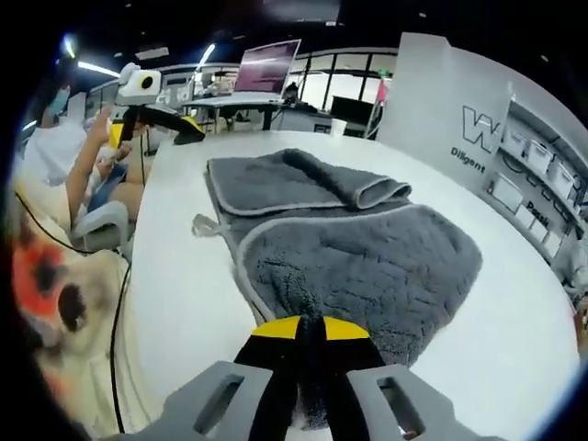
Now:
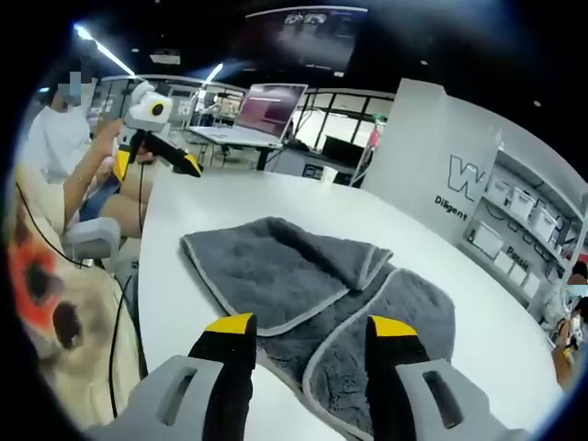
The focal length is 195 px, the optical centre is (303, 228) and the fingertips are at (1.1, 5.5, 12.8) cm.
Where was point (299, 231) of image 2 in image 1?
[311, 158]
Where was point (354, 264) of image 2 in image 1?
[355, 183]
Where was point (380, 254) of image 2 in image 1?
[394, 185]
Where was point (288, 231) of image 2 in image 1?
[301, 158]
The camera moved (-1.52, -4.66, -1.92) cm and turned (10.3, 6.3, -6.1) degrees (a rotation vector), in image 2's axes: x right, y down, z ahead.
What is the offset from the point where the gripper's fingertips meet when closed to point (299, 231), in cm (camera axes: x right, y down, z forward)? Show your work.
In image 1: (311, 158)
Lens distortion: too large to triangulate
Depth by eye: about 30.5 cm
Right of the camera = (x - centre x) * depth / focal length = (299 - 303) * 30.5 / 195 = -0.6 cm
Down from the camera = (y - centre y) * depth / focal length = (231 - 228) * 30.5 / 195 = 0.5 cm
From the fingertips = (right, down, depth) - fingertips = (-0.6, 0.5, 30.5) - (1.1, 5.5, 12.8) = (-1.7, -5.0, 17.7) cm
Would the fingertips close on that exact spot? no
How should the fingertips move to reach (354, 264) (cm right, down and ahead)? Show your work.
In image 1: (355, 183)
Lens distortion: too large to triangulate
Depth by eye: about 29.0 cm
Right of the camera: about 7.8 cm
Down from the camera: about 5.5 cm
From the fingertips = (right, down, depth) - fingertips = (7.8, 5.5, 29.0) - (1.1, 5.5, 12.8) = (6.7, 0.0, 16.2) cm
Would the fingertips close on that exact spot? no
